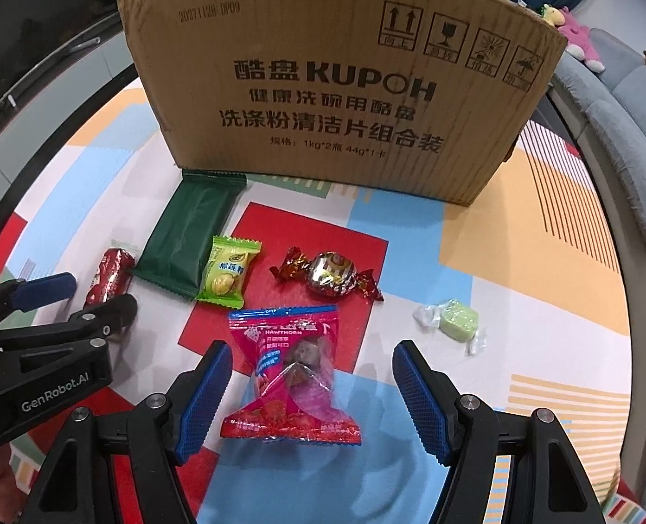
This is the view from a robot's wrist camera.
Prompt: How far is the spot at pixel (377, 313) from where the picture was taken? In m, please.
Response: 0.157 metres

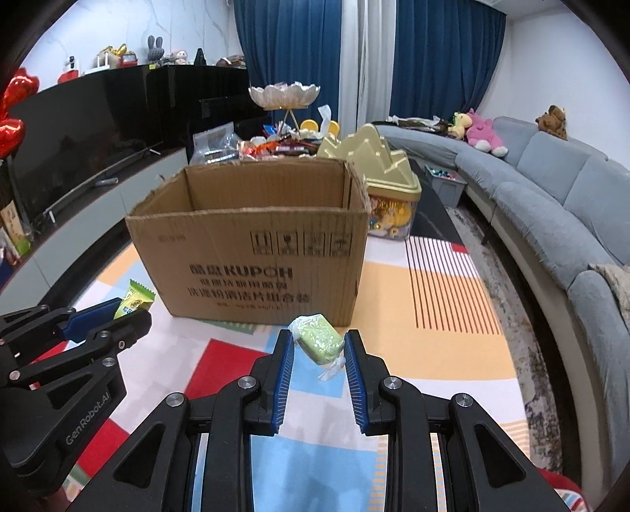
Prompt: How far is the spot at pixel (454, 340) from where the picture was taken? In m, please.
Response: 0.260 metres

